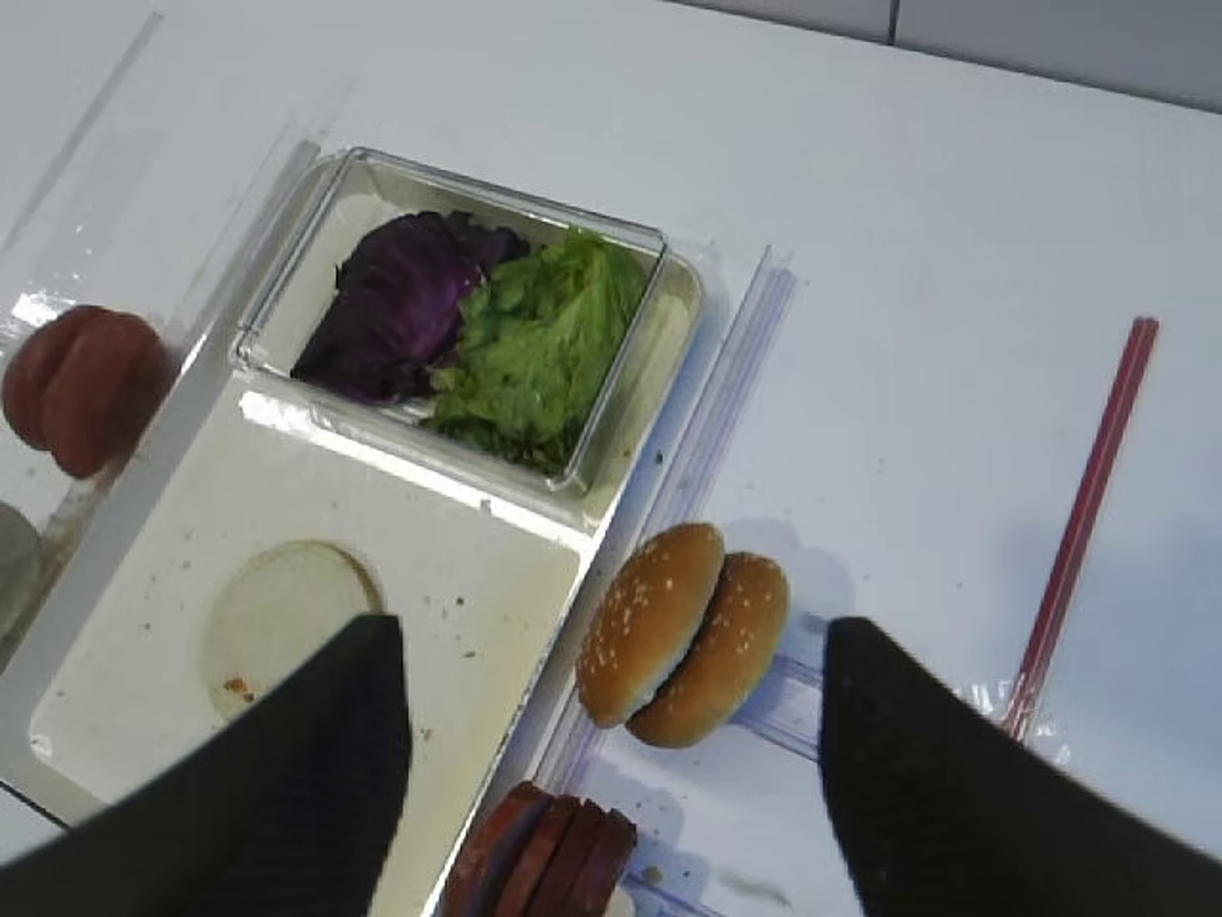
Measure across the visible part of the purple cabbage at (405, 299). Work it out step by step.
Real span ≈ 11.7 cm
Opposite edges: (340, 394), (464, 215)
Span in pixels = sqrt((464 - 340)^2 + (394 - 215)^2) = 218 px
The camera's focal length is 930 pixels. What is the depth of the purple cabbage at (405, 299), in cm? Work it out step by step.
Distance from the camera = focal length * real span / span in pixels = 930 * 11.7 / 218 = 49.9 cm
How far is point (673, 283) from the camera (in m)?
0.486
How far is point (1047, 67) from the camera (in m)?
0.498
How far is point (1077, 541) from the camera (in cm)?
41.4
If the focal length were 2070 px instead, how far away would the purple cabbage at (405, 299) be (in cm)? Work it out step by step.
Distance from the camera = focal length * real span / span in pixels = 2070 * 11.7 / 218 = 111.1 cm
